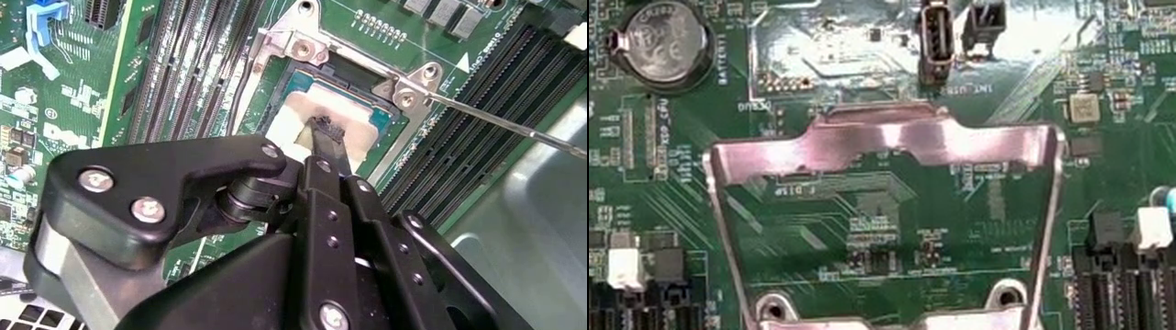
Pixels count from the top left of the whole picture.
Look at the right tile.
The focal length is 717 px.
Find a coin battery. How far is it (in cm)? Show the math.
Location: (658, 40)
Endpoints: (634, 15), (700, 81)
Apparent size = √((700 − 634)² + (81 − 15)²) = 93 px
Actual size ≈ 2.2 cm
Distance = focal length × actual size / apparent size = 717 × 2.2 / 93 = 17.0 cm
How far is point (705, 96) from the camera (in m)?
0.17
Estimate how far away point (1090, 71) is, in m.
0.17
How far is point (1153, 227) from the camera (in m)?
0.15
